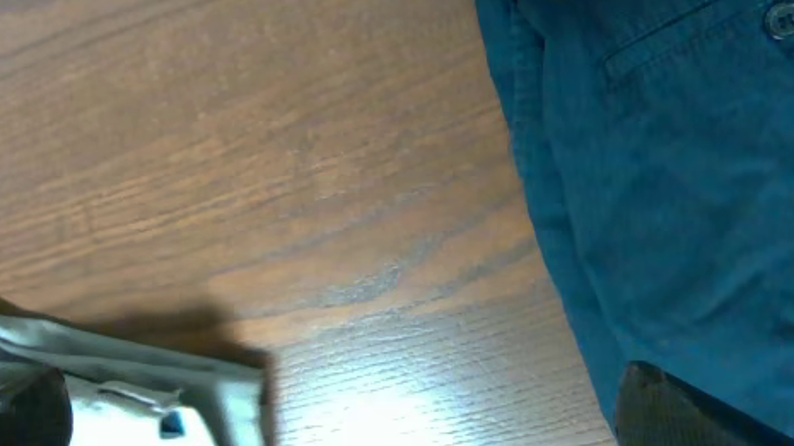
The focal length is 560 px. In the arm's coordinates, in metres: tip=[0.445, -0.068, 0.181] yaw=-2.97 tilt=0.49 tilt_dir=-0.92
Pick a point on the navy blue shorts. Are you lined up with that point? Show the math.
Navy blue shorts: at (687, 16)
Where the gripper would land: (432, 278)
Gap right in the image ≈ 0.107 m
Gap up in the image ≈ 0.116 m
Image right, in the arm's axes = (cos(yaw), sin(yaw)) = (cos(-2.97), sin(-2.97)) = (-0.985, -0.171)
Image up, in the arm's axes = (-sin(yaw), cos(yaw)) = (0.171, -0.985)
Move = gap right × image right + gap up × image up = 0.107 × (-0.985, -0.171) + 0.116 × (0.171, -0.985) = (-0.086, -0.133) m
New position = tip + move = (0.445, -0.068) + (-0.086, -0.133) = (0.359, -0.201) m
Length of the move = √((-0.086)² + (-0.133)²) = 0.158 m
Lined up (within 0.02 m)? 0.158 ≥ 0.02, so no
